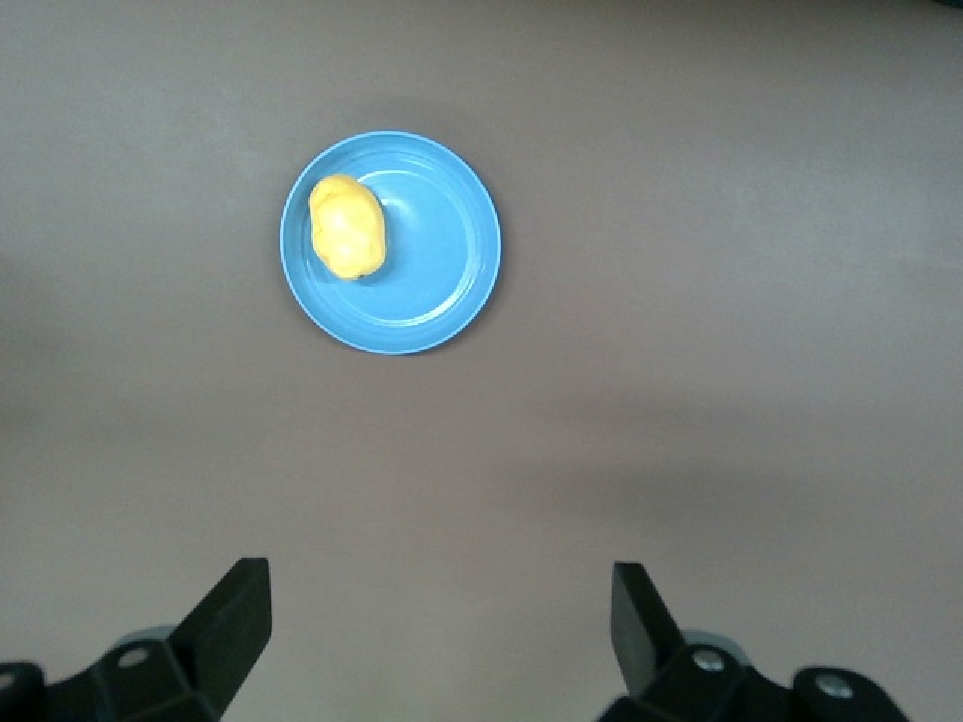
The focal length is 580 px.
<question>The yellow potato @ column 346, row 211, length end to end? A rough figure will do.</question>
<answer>91 millimetres</answer>
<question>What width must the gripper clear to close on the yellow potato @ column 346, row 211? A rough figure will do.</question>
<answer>62 millimetres</answer>
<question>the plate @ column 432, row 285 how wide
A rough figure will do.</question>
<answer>201 millimetres</answer>
